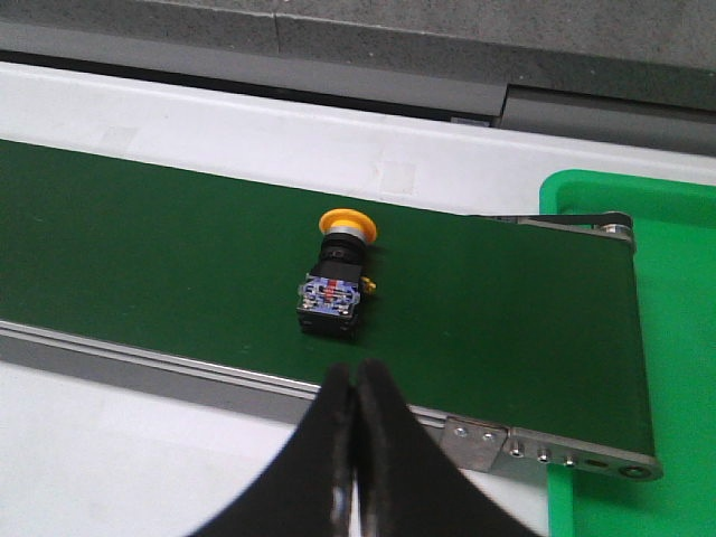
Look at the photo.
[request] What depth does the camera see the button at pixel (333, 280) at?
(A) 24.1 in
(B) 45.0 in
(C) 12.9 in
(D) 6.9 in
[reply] (C)
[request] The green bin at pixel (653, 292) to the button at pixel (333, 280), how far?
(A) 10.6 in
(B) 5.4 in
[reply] (A)
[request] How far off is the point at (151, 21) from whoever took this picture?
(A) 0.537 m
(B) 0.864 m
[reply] (A)
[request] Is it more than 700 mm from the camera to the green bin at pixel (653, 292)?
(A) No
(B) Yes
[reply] (A)
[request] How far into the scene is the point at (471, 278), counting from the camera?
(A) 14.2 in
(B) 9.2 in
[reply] (A)
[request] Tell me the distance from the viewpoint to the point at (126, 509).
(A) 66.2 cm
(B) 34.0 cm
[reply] (B)
